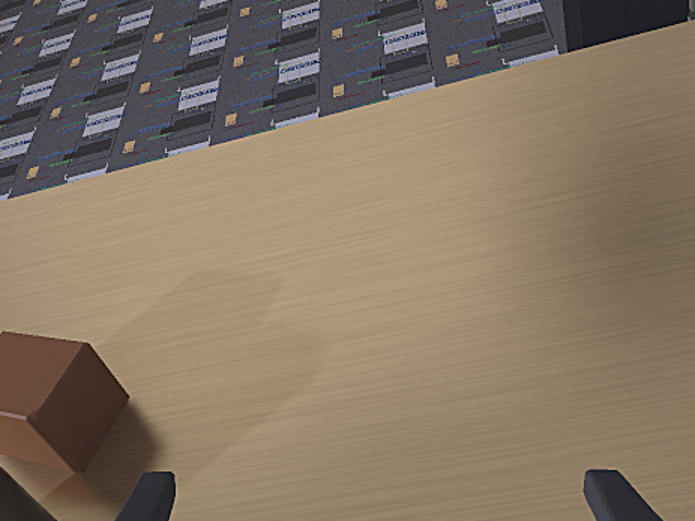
Question: Verify: the block at (41, 400) has smaller depth from the camera than the spot at pixel (347, 20).
Answer: Yes.

Question: Can you tell if the spot at pixel (66, 305) is closer to the camera than the spot at pixel (389, 419)?
Answer: No.

Question: Along the viewing direction, how far away is the spot at pixel (318, 385)? Roughly is fine.
Answer: Approx. 25 cm.

